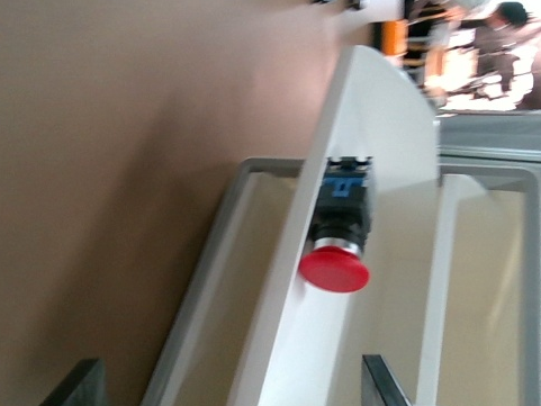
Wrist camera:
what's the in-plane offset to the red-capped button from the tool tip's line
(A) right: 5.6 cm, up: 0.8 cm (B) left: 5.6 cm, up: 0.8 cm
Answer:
(A)
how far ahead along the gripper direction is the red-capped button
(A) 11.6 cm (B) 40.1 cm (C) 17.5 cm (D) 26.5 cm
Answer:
(A)
